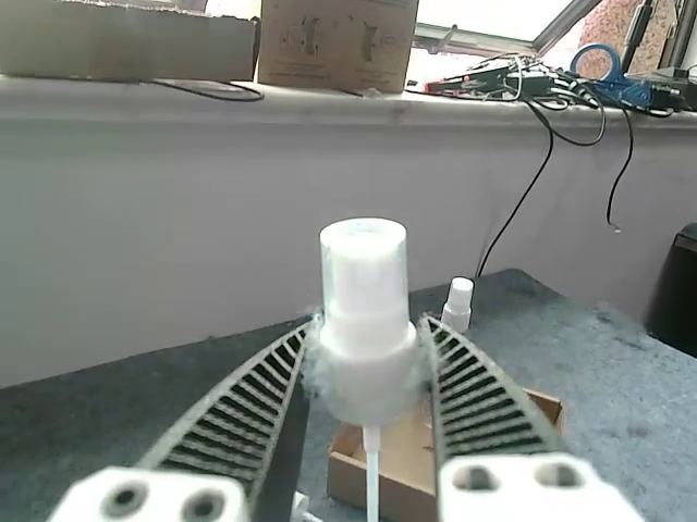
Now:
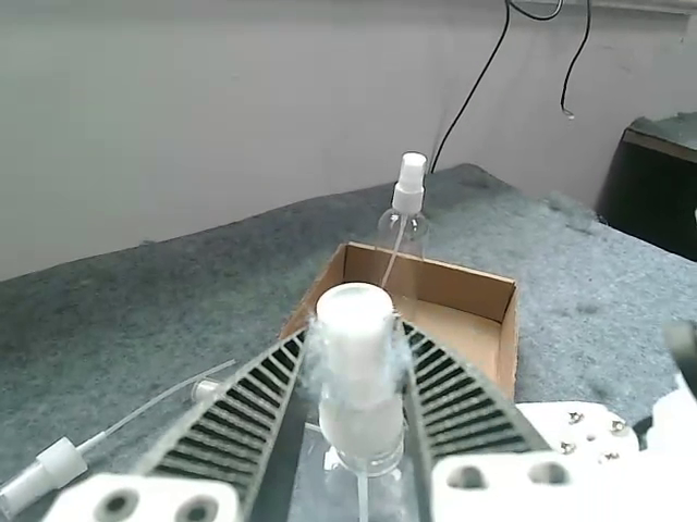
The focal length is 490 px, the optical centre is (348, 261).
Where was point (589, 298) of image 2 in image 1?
[640, 419]
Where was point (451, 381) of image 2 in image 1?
on the gripper
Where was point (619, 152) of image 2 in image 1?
[670, 257]
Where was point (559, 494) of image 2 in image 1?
on the gripper
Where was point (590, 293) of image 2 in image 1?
[641, 413]
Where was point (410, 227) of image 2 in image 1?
hidden
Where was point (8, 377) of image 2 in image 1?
[82, 465]
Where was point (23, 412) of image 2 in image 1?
hidden
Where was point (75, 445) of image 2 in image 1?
out of view
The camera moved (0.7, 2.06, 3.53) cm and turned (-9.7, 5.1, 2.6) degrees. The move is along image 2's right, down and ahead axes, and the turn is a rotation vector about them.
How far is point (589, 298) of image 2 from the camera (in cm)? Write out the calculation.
In image 1: (640, 419)
Lens distortion: small
Without the rotation = (640, 419) rotated by (9.7, -5.1, -2.6) degrees = (579, 315)
Shift in y = 315 - 298 = 17 px
Pixels from centre = 315 - 261 = 54 px
Depth = (focal length * move down - pixels from centre * move ahead) / shift = (490 * 2.06 - 54 * 3.53) / 17 = (1009.4 - 190.62) / 17 = 818.78 / 17 = 48.2 cm
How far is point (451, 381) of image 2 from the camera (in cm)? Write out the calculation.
In image 1: it moves with the camera, so can't triangulate
Depth ~ 10.6 cm
